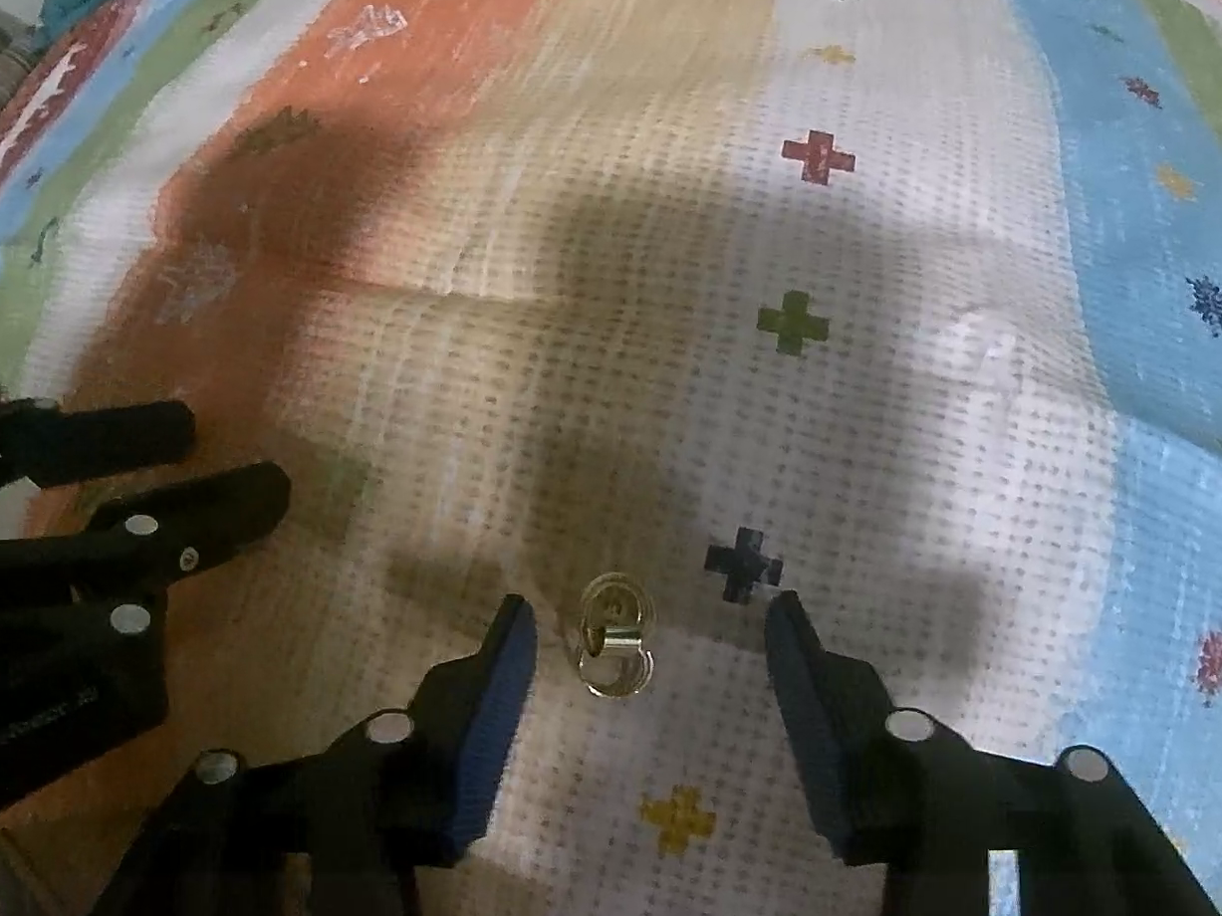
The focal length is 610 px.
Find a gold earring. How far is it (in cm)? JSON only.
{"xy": [612, 647], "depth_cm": 12.2}
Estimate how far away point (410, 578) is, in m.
0.128
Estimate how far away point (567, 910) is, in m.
0.107
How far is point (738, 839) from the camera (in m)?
0.110
